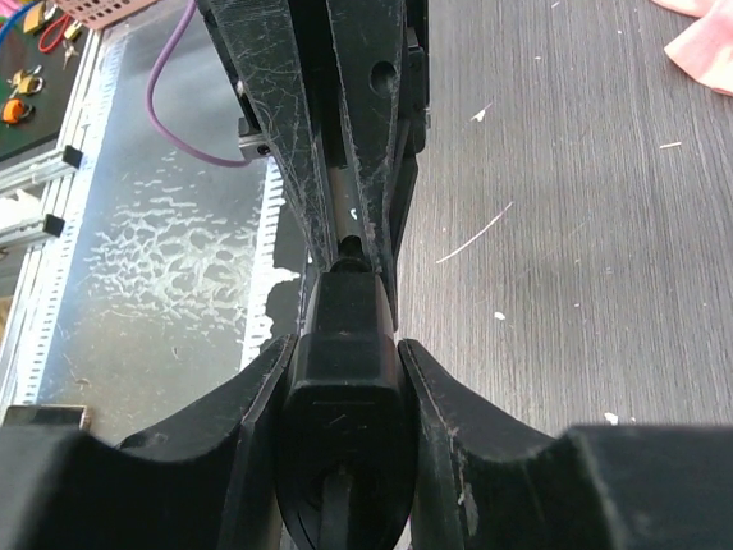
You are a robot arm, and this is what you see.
Operator: What's the camera's distance to the spot at pixel (216,232)?
(A) 57.1 cm
(B) 19.9 cm
(C) 96.8 cm
(D) 33.7 cm
Robot: A
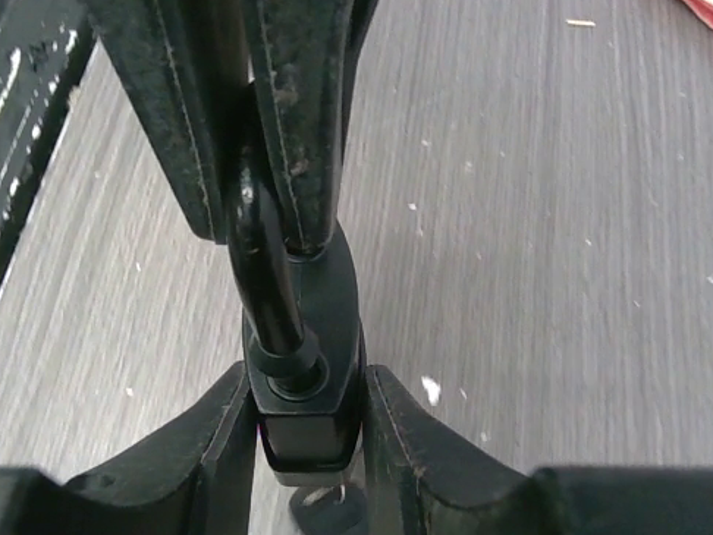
Operator: What's the camera's distance to the spot at pixel (473,229)?
(A) 16.8 cm
(B) 26.1 cm
(C) 10.8 cm
Robot: B
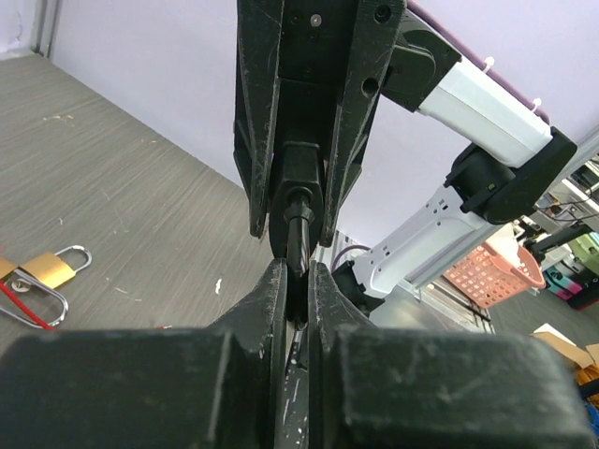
Operator: What's the camera's distance to the spot at pixel (459,295)?
(A) 105.9 cm
(B) 67.6 cm
Robot: A
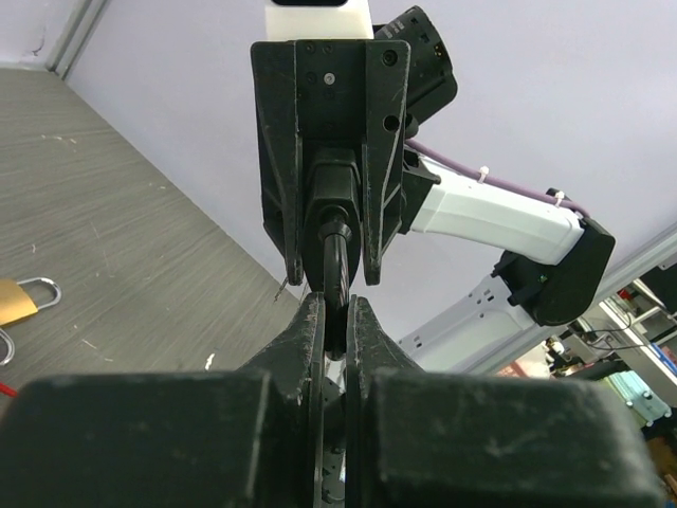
Operator: What's the camera's distance to the spot at pixel (314,266)?
(A) 18.3 cm
(B) 9.7 cm
Robot: A
